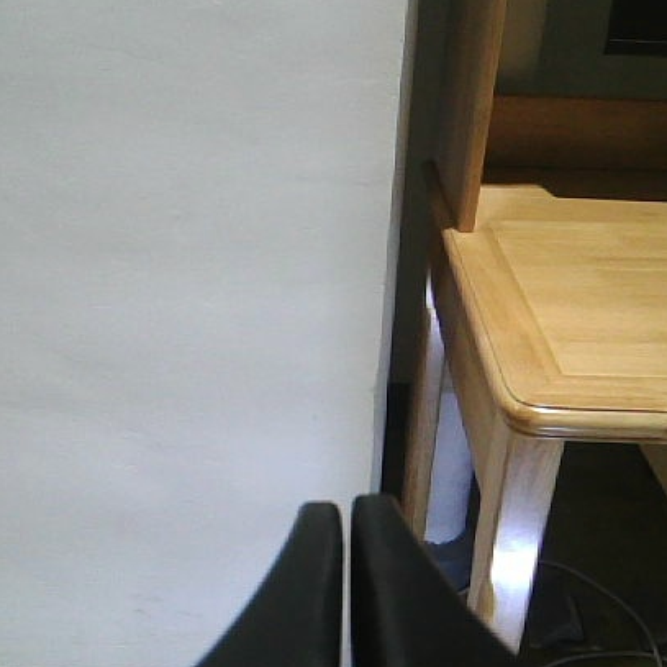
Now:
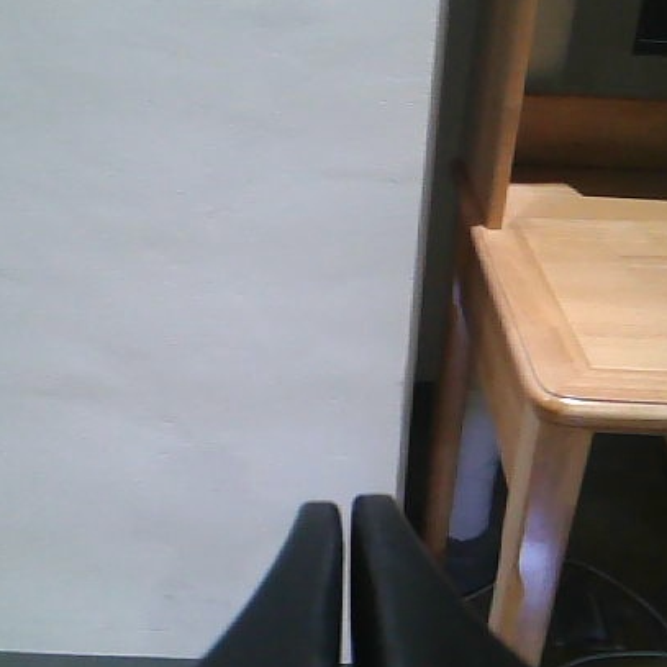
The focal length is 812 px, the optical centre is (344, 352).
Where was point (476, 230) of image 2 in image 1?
[447, 233]
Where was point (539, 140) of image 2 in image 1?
[512, 140]
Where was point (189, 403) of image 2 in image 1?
[156, 412]
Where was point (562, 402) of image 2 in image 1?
[533, 411]
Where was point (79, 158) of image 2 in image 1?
[37, 161]
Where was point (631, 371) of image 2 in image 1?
[604, 377]
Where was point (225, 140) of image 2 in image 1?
[188, 142]
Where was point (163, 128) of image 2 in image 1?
[124, 131]
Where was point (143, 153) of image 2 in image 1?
[104, 156]
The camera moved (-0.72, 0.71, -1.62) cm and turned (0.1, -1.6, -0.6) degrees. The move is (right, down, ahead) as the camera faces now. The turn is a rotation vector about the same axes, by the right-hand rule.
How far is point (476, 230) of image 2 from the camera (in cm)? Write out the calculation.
Match in image 1: (447, 233)
Lens distortion: small
Without the rotation = (447, 233) rotated by (-0.1, 1.6, 0.6) degrees = (471, 235)
Shift in x = 471 − 476 = -5 px, too small to triangulate
Estimated depth ≈ 79.7 cm
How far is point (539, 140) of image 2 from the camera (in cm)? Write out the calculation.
Match in image 1: (512, 140)
Lens distortion: small
Without the rotation = (512, 140) rotated by (-0.1, 1.6, 0.6) degrees = (538, 142)
Shift in y = 142 − 140 = 2 px, too small to triangulate
Estimated depth ≈ 95.8 cm
